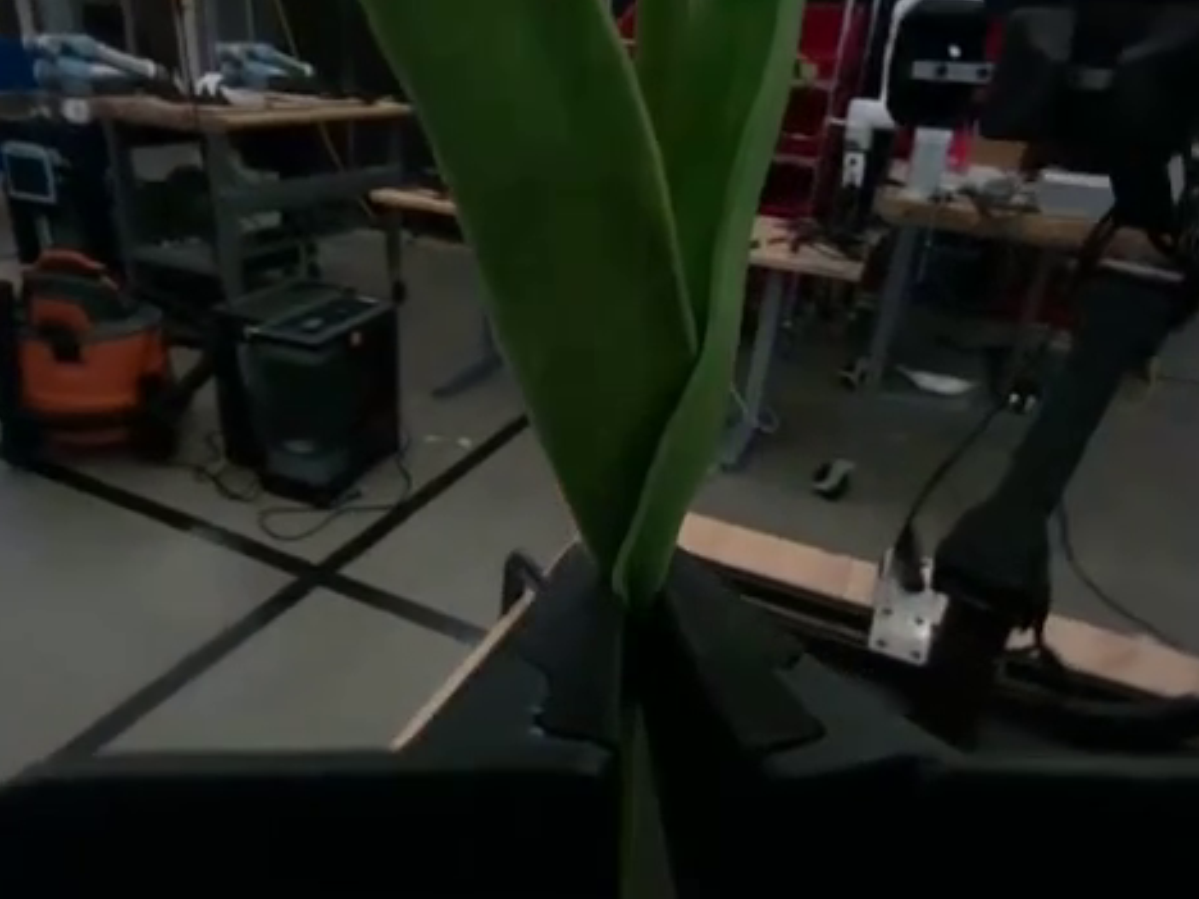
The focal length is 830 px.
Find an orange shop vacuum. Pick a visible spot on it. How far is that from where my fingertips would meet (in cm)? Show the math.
Where the fingertips would meet: pixel (638, 591), depth ~ 11.0 cm
Orange shop vacuum: pixel (62, 370), depth ~ 269.7 cm
Ahead = object depth - fingertip depth = 269.7 - 11.0 = 258.7 cm
Right of the fingertips ~ -164.1 cm
Down from the fingertips ~ -26.7 cm
Total distance = sqrt(ahead**2 + right**2 + down**2) = sqrt(258.7**2 + (-164.1)**2 + (-26.7)**2) = 307.5 cm
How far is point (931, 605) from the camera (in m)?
0.824
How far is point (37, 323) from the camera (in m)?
2.644
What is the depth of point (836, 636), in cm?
78.4
